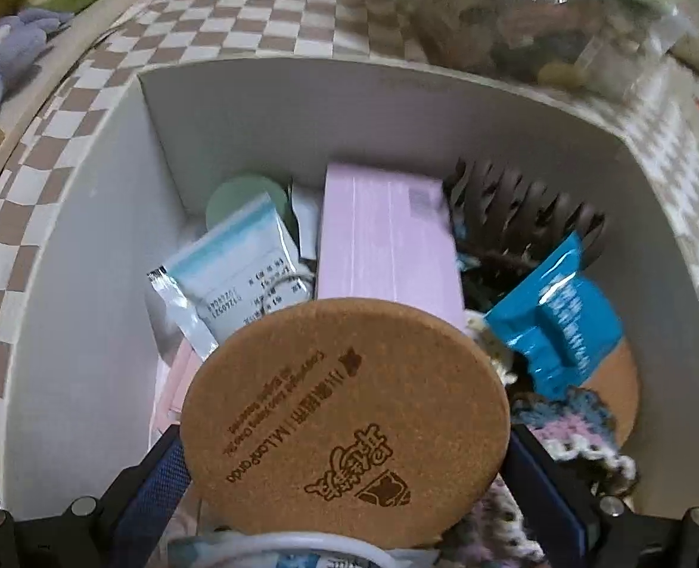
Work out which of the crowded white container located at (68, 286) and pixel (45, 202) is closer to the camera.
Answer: The crowded white container located at (68, 286)
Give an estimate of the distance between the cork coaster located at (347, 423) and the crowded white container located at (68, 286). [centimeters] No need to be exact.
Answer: 10cm
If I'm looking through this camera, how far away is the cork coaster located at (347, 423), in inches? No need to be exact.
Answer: 3in
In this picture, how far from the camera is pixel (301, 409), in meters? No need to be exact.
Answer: 0.08m
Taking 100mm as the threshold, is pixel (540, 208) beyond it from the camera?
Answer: Yes
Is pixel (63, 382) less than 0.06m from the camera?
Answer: No
